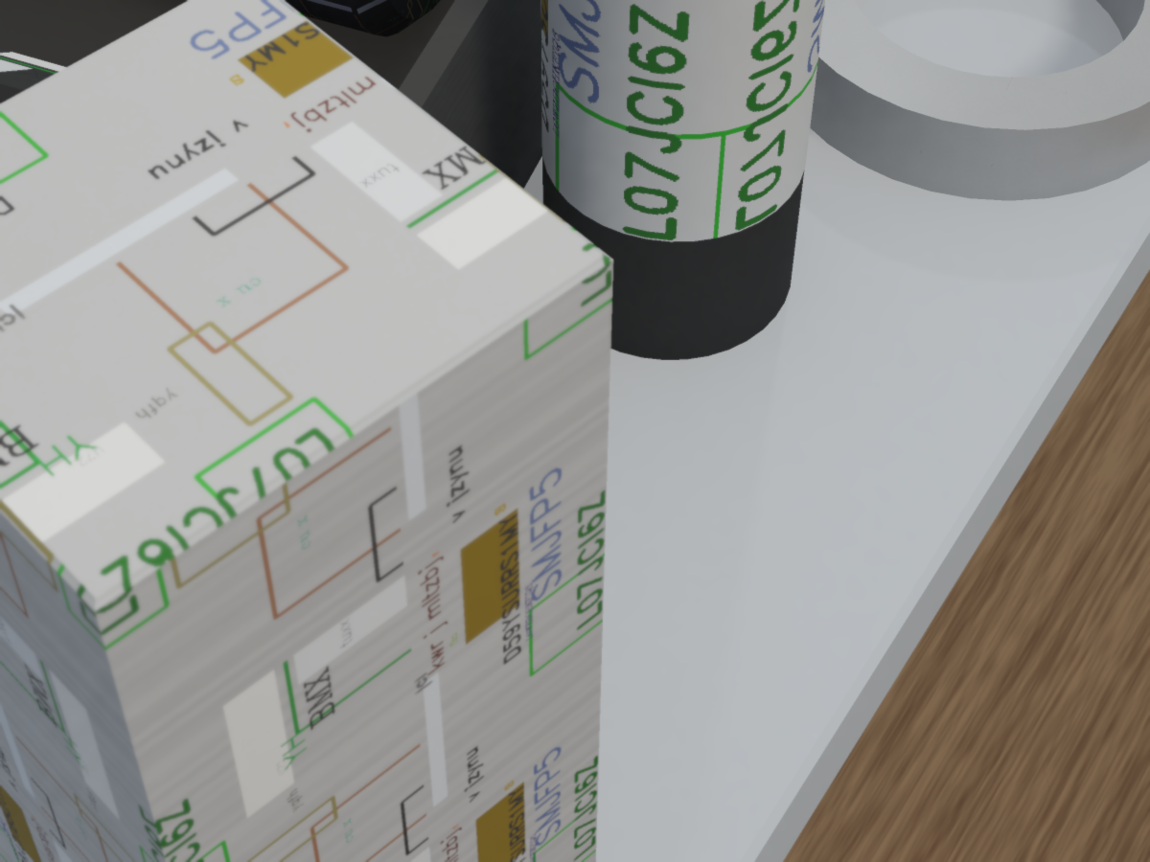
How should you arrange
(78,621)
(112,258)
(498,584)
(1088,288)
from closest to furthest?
(78,621)
(112,258)
(498,584)
(1088,288)

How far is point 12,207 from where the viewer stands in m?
0.26

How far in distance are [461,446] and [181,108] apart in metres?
0.06

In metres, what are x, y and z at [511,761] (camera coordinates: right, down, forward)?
(-0.009, 0.047, 0.322)

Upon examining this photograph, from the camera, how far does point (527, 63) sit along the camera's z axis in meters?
0.53

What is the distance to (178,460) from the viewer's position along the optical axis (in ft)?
0.78

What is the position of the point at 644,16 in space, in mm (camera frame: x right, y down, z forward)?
(14, -82, 445)

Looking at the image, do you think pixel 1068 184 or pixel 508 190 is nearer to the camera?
pixel 508 190

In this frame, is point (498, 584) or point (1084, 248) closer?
point (498, 584)

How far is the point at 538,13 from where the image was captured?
528mm

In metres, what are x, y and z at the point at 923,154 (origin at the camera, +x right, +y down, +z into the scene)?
(0.085, -0.068, 0.551)

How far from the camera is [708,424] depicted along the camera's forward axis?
512mm

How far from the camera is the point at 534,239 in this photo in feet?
0.85

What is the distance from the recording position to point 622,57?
456 mm

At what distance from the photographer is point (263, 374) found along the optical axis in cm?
24.6

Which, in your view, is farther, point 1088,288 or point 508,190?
point 1088,288

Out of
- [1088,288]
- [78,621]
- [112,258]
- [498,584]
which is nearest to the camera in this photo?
[78,621]

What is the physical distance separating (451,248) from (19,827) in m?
0.13

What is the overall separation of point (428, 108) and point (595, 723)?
0.591ft

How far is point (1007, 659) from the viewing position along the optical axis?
1302mm

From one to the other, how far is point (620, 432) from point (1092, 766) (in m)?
0.82

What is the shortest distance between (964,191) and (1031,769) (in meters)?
0.76
